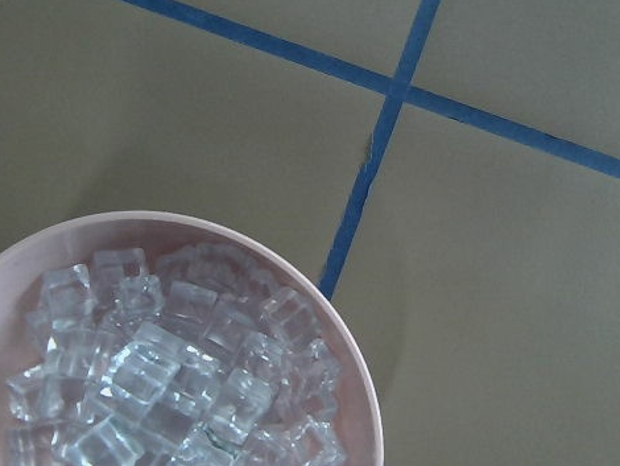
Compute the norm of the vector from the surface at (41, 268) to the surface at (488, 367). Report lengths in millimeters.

Around 239 mm.

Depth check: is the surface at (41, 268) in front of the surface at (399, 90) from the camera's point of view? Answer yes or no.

Yes.

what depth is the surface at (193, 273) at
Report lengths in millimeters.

Around 306 mm.

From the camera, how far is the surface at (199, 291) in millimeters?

Around 304 mm.

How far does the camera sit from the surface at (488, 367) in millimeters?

Around 342 mm.

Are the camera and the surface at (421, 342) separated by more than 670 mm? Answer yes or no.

No.

